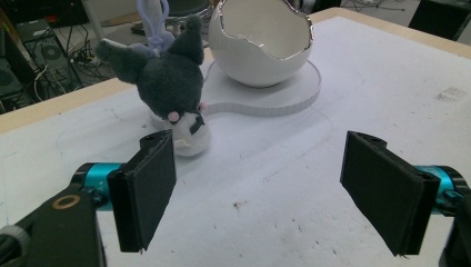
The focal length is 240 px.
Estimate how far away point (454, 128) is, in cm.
29.1
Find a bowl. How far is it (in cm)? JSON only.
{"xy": [260, 30], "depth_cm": 35.3}
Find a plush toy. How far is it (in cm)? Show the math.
Pixel: (163, 73)
Edges: (151, 49), (180, 154)
Apparent size = √((180 − 151)² + (154 − 49)²) = 109 px
Actual size ≈ 10.2 cm
Distance from the camera = focal length × actual size / apparent size = 240 × 10.2 / 109 = 22.5 cm
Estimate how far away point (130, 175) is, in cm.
6.7
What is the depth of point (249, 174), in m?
0.245
